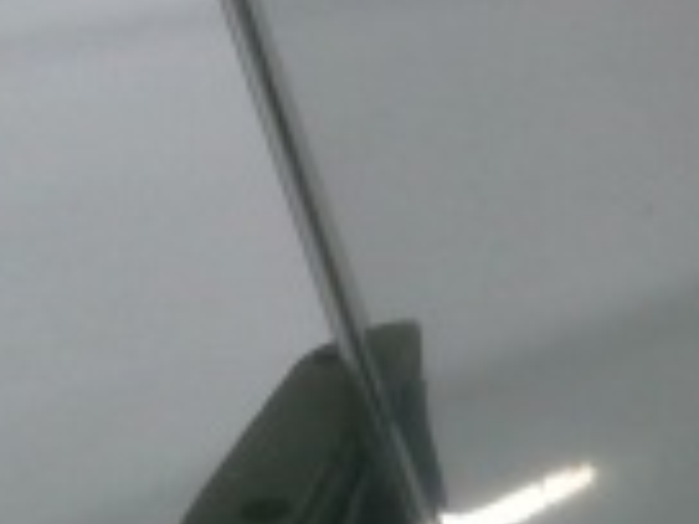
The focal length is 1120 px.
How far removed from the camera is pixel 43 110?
19.3 centimetres

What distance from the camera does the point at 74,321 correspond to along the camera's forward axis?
0.17 meters

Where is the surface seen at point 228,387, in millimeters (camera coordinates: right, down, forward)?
(-16, 18, 162)

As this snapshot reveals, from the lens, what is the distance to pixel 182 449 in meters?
0.16

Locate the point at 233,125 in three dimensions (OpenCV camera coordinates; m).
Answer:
(-0.018, -0.023, 0.197)

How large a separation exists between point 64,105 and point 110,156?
0.01 m

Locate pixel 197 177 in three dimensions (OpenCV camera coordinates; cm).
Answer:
(-2.3, -1.3, 18.9)

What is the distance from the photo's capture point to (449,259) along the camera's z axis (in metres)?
0.13

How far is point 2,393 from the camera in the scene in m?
0.16

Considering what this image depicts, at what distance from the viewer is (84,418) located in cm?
15.7

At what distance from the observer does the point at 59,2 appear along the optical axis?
0.694ft

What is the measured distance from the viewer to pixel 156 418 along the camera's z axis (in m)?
0.16

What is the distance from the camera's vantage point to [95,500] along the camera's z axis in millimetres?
149
